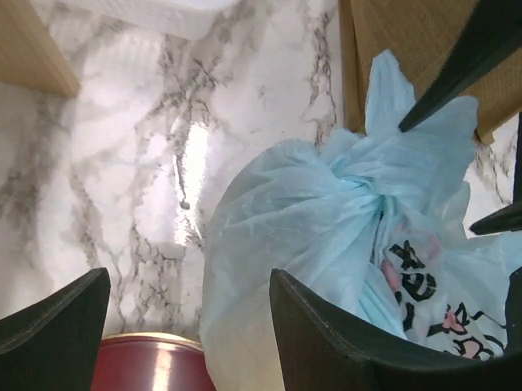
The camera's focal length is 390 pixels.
Operator: Once the photo is flipped top to bottom, which side of the frame holds the light-blue plastic bag at (360, 216), left or right?
Robot: Right.
Operator: Tapping the light-blue plastic bag at (360, 216) on its left edge sends it which way, away from the centre or toward the centre of the image?
Robot: Away from the centre.
